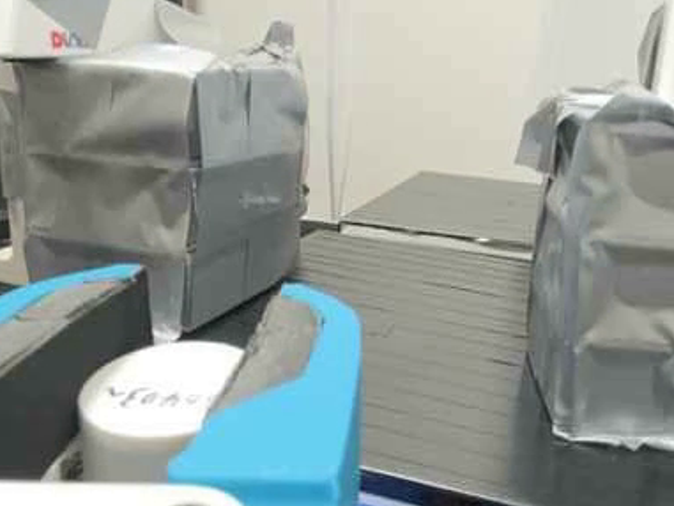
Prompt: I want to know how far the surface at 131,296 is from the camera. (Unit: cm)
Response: 13.6 centimeters.

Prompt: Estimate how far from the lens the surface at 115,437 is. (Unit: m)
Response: 0.108 meters.

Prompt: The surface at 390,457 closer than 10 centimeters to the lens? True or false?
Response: False.

